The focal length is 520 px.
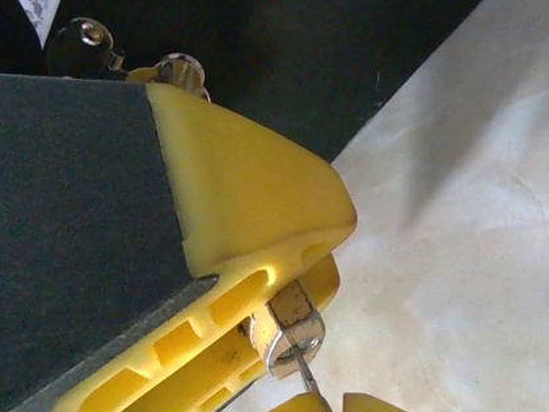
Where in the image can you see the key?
(316,391)

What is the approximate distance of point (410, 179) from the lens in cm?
13.3

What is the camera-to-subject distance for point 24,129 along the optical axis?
79 millimetres

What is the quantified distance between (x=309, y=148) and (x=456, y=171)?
54 mm

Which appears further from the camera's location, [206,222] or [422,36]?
[422,36]

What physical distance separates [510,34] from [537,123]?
0.087ft

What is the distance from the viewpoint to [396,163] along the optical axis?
0.14 meters

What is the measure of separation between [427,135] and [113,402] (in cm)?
9.6

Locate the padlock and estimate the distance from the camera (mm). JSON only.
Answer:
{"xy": [288, 322], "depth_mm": 89}

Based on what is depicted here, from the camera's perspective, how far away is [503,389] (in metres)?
0.09

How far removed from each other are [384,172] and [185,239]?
0.08 meters

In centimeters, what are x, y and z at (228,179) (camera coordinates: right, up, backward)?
(-0.7, 0.4, -7.9)

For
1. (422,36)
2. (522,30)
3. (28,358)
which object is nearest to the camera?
(28,358)

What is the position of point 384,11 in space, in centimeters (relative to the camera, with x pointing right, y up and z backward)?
(2.7, 4.8, -12.8)

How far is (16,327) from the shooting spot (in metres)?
0.07

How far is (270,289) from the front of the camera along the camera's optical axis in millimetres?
87

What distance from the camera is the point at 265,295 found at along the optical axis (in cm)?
8.8

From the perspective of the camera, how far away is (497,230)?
10.5 cm

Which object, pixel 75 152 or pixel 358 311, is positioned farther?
pixel 358 311
